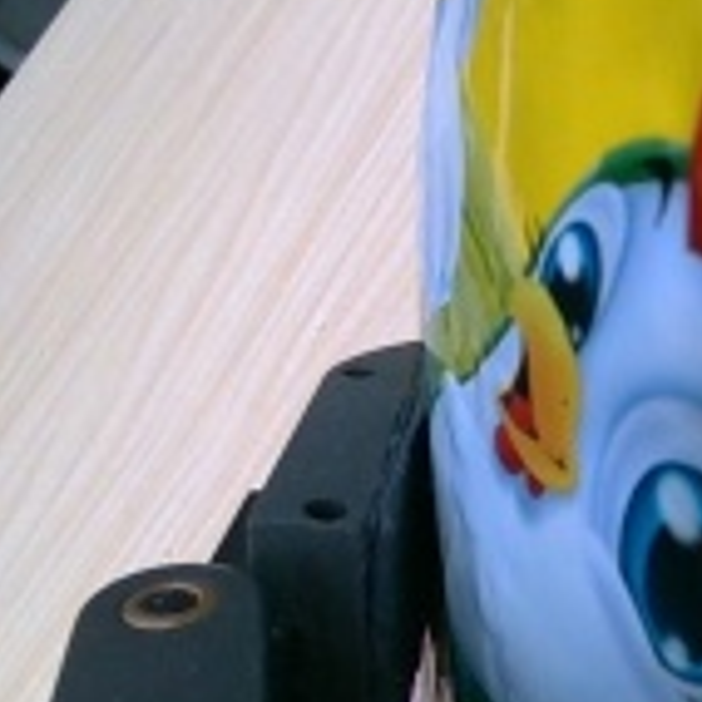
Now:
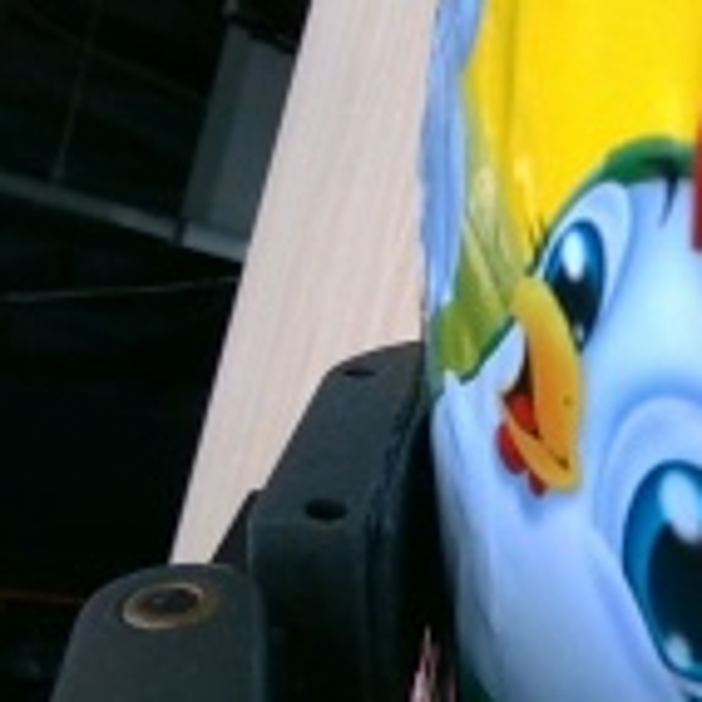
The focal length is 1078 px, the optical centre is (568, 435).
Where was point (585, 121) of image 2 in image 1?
moved
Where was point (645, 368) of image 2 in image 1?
moved
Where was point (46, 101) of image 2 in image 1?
out of view
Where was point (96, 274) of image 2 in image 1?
out of view
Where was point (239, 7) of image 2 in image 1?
out of view
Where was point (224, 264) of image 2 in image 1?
out of view
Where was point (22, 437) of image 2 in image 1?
out of view
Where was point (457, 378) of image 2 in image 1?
on the gripper
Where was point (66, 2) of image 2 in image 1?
out of view
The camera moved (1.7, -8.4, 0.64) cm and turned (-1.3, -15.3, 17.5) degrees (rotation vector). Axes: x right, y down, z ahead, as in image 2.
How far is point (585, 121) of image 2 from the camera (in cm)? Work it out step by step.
Match in image 1: it moved, so can't triangulate
Depth: about 6.3 cm
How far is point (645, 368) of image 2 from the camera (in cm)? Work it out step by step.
Match in image 1: it moved, so can't triangulate
Depth: about 6.1 cm
